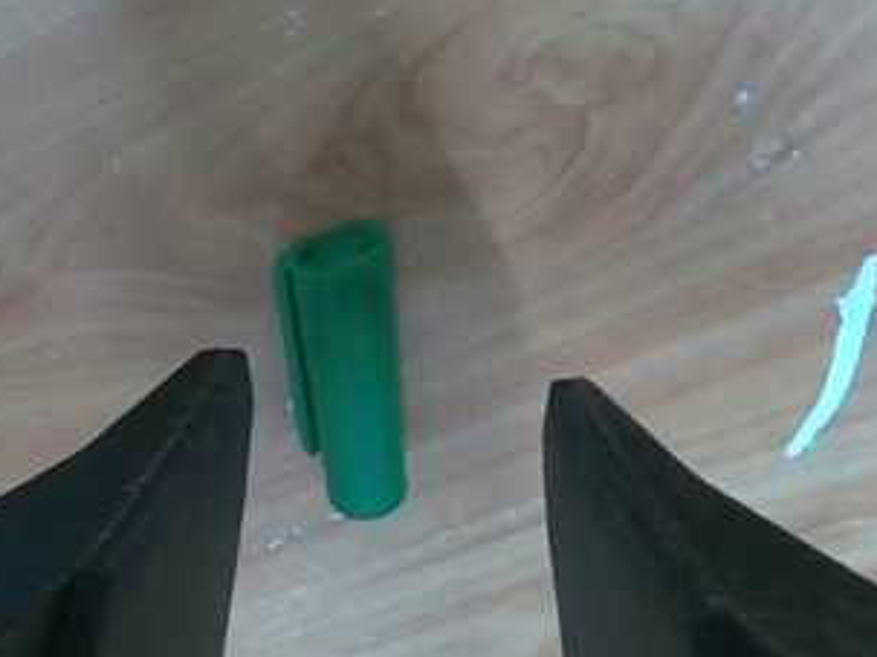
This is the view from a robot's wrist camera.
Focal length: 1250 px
the green marker cap seen at (337, 264) camera depth: 14.8cm
true width of the green marker cap seen at (337, 264): 1.4cm
